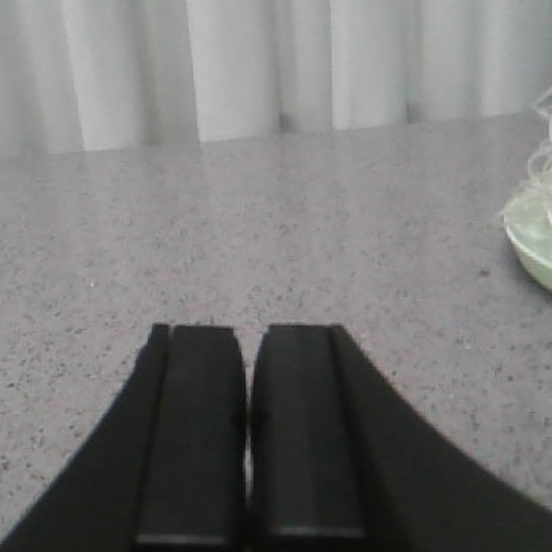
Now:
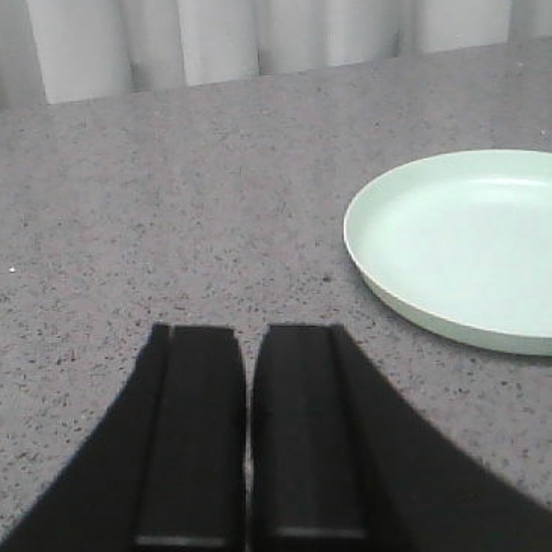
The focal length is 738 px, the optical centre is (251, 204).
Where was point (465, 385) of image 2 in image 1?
out of view
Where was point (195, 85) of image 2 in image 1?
[342, 129]
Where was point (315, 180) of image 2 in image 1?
[469, 197]
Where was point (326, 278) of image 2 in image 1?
[482, 271]
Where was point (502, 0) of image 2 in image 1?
out of view
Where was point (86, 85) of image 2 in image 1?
[237, 125]
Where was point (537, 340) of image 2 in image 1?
out of view
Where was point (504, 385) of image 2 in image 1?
out of view
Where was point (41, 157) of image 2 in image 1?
[190, 177]
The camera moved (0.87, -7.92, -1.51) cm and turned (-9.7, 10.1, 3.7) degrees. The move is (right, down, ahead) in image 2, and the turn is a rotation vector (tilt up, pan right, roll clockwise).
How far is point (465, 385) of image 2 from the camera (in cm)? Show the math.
In image 1: out of view, so can't triangulate
Estimated depth ≈ 33.5 cm
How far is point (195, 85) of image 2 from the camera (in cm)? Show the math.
In image 1: (342, 129)
Lens distortion: small
Corrected for the turn = (342, 129) rotated by (9.7, -10.1, -3.7) degrees = (203, -2)
Disparity in y = -2 - 85 = -87 px
Pixels from centre = -2 - 204 = -206 px
Depth = (focal length × move down - pixels from centre × move ahead) / disparity = (738 × (-7.92) - (-206) × (-1.51)) / (-87) = (-5844.96 - 311.06) / (-87) = -6156.02 / (-87) = 70.8 cm
